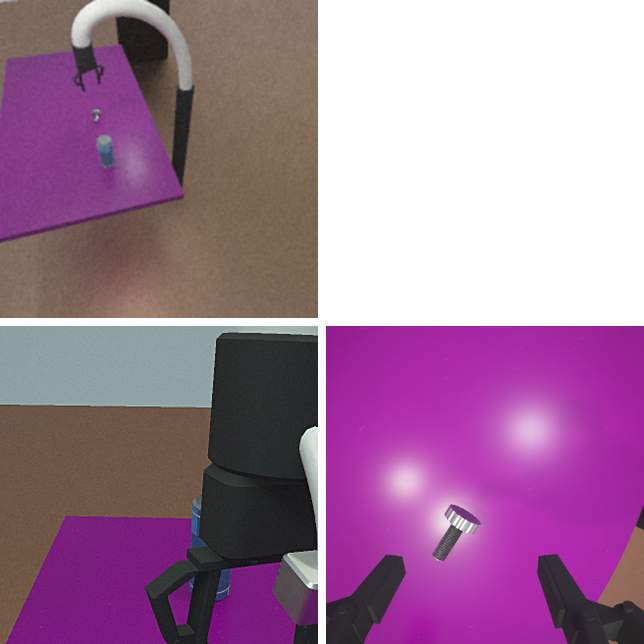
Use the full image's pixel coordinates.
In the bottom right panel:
### 0.5 m: is point (478, 446) farther than that from the camera?
no

### I'd like to know the distance between point (480, 563) and the bolt @ (454, 533). (Unit: m)
0.062 m

### Depth to the bolt @ (454, 533), please. (Unit: m)
0.226 m

### How far off is point (412, 628) from whoever took this picture? (Unit: m)
0.269 m

### Range to point (404, 524)? (Unit: m)
0.248 m

